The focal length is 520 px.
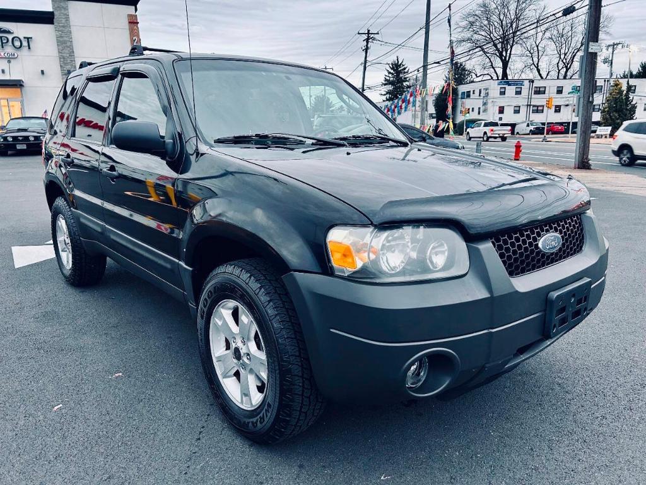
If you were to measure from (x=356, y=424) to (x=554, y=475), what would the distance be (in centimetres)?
88

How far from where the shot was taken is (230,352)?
2.43m

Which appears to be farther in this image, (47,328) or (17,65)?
(17,65)

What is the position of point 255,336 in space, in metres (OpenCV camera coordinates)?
(-0.30, 0.41, 2.25)

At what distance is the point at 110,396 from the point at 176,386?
34cm

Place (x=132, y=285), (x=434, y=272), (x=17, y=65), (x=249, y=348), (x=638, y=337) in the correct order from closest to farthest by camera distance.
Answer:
(x=434, y=272) < (x=249, y=348) < (x=638, y=337) < (x=132, y=285) < (x=17, y=65)

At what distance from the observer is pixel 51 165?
4.42 meters

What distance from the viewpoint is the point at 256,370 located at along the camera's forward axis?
88.9 inches

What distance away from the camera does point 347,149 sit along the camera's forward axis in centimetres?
276

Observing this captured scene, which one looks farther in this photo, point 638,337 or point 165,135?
point 638,337

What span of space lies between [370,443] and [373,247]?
103 cm

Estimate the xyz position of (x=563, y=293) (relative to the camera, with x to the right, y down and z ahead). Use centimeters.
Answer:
(98, 21, 211)

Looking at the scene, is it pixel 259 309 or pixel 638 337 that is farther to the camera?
pixel 638 337

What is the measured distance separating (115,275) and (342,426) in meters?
3.14

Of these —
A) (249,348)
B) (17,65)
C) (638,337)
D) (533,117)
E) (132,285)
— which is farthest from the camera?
(533,117)

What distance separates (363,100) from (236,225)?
1.96 metres

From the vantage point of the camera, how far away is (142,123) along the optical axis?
2574 millimetres

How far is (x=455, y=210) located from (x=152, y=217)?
174 cm

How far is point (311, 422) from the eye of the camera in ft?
7.06

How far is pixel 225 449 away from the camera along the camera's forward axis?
231 cm

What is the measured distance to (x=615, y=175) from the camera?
1397 cm

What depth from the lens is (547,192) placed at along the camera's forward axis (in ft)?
7.50

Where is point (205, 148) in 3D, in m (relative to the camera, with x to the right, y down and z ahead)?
(-0.58, -0.46, 2.55)
